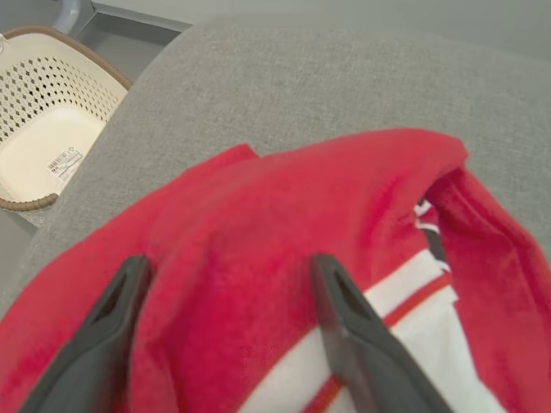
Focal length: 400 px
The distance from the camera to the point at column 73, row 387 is 6.3 cm.
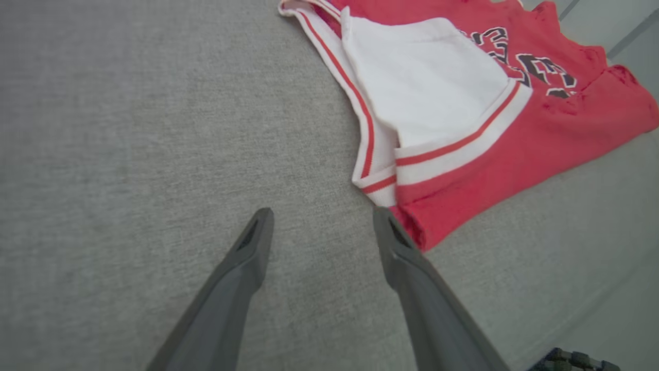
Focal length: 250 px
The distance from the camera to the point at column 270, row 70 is 14.2 cm.
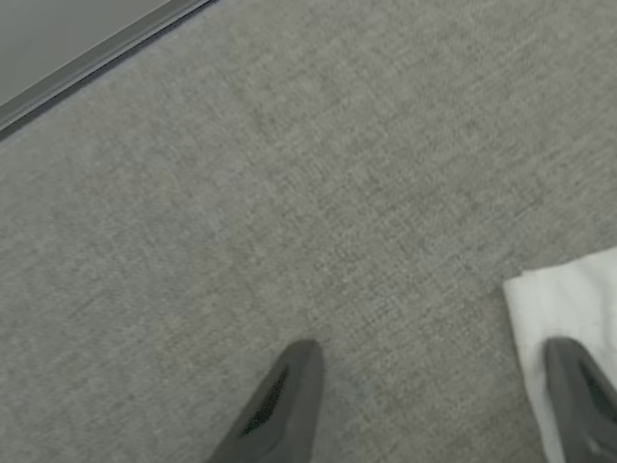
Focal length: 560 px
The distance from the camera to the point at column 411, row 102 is 12.3 cm.
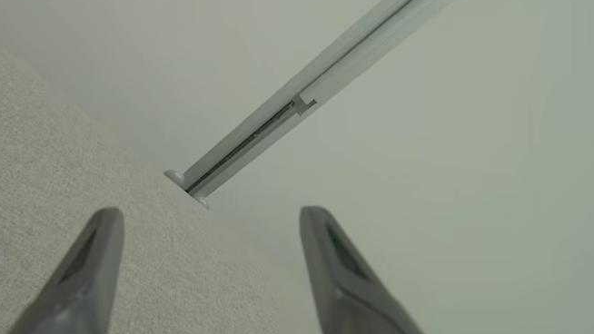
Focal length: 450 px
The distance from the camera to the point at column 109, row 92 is 68.3 cm.
